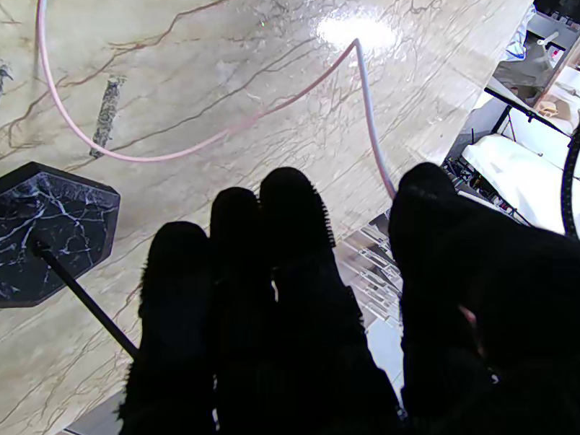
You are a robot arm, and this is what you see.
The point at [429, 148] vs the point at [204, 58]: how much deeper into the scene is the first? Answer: Subtracting the depth of the point at [204, 58] from that of the point at [429, 148] gives 0.493 m.
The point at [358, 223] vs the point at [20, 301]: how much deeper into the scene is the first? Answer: Subtracting the depth of the point at [20, 301] from that of the point at [358, 223] gives 0.447 m.
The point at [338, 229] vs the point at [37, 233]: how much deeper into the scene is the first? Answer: Subtracting the depth of the point at [37, 233] from that of the point at [338, 229] gives 0.405 m.
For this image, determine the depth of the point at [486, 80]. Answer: Relative to the camera, the point at [486, 80] sits at a depth of 0.766 m.
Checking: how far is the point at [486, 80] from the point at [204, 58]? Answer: As the crow flies, the point at [486, 80] to the point at [204, 58] is 0.711 m.
